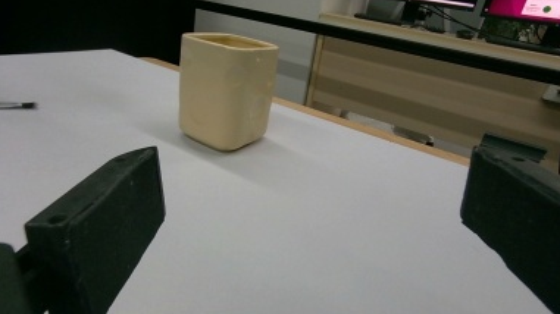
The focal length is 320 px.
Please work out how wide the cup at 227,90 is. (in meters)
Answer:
Approximately 0.099 m.
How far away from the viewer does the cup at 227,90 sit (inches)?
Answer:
I'd say 11.9 in.
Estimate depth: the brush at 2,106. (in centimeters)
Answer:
Roughly 35.3 cm.
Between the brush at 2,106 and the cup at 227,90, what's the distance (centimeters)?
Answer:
It's about 26.4 cm.
